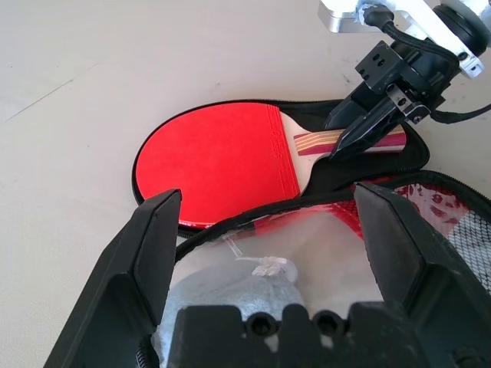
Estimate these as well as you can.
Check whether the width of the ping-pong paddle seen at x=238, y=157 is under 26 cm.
Yes
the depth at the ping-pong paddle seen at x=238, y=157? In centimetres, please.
29.1 cm
